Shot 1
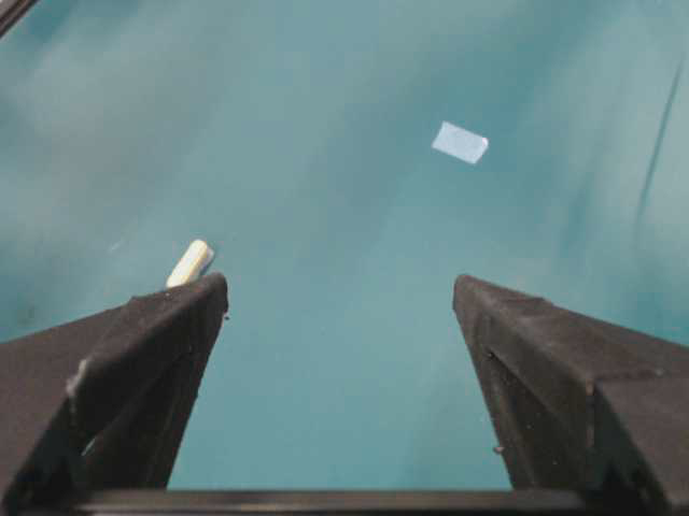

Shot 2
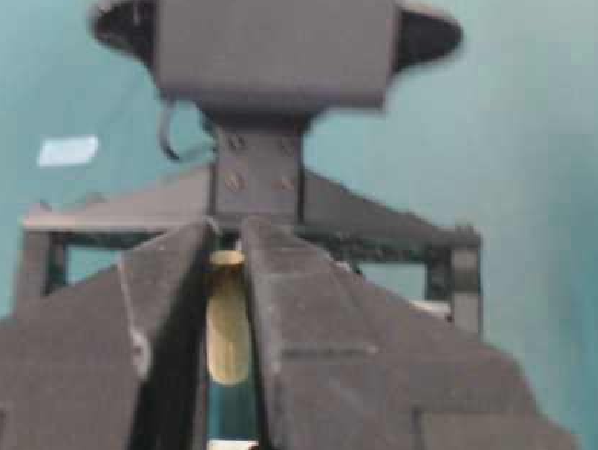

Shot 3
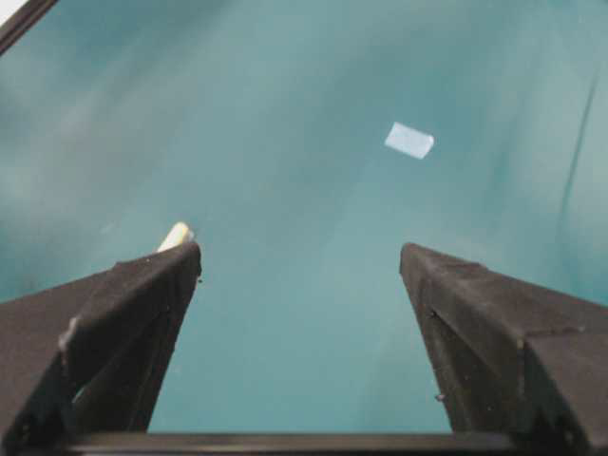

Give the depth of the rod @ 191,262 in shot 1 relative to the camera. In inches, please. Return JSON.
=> {"result_in": 12.1}
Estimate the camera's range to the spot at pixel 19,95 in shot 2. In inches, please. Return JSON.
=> {"result_in": 18.5}
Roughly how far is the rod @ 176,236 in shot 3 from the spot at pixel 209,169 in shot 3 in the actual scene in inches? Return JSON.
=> {"result_in": 1.8}
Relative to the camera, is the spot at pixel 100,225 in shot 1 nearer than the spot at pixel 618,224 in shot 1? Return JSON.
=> {"result": true}
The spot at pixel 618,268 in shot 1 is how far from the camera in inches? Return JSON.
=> {"result_in": 14.8}
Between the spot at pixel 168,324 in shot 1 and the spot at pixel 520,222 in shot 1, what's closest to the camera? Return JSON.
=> {"result": "spot at pixel 168,324 in shot 1"}
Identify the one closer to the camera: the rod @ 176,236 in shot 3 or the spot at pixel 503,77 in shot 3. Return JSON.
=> {"result": "rod @ 176,236 in shot 3"}
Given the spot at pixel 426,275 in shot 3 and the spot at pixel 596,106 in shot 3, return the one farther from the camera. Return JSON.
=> {"result": "spot at pixel 596,106 in shot 3"}
